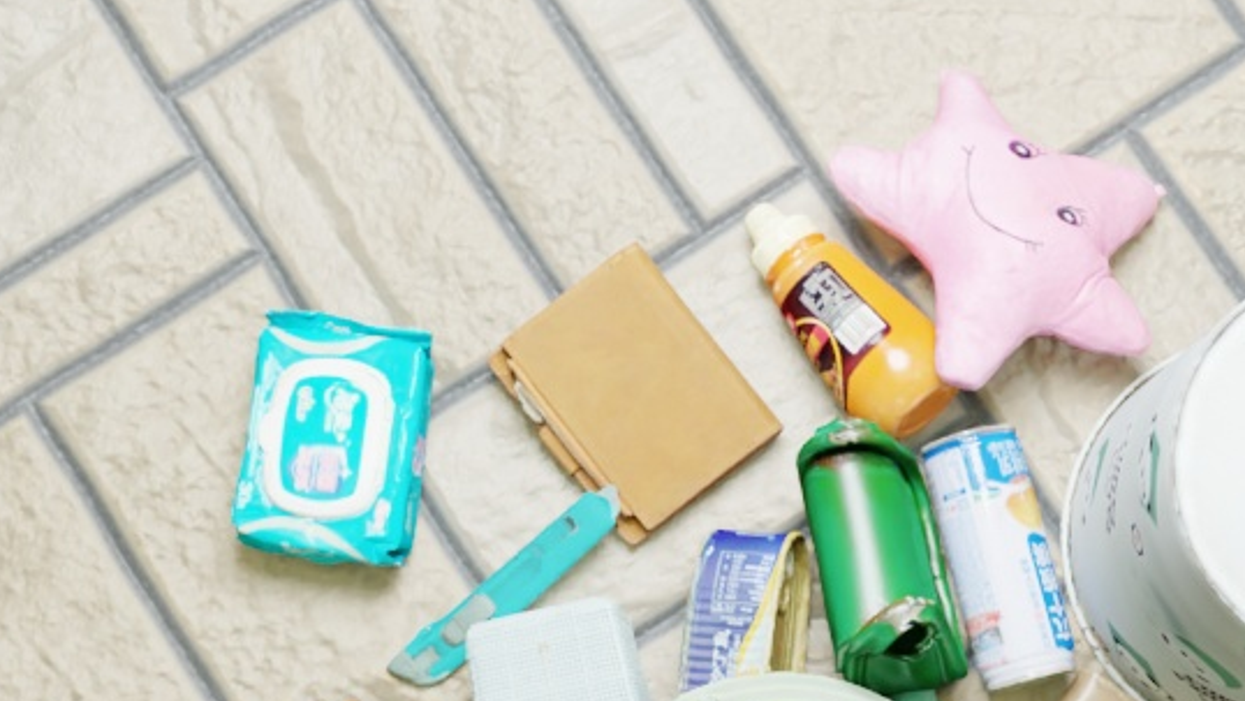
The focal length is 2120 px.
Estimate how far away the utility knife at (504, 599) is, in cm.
112.3
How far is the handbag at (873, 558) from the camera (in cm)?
107.9
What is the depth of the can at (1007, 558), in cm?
111.5
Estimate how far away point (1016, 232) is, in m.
1.09
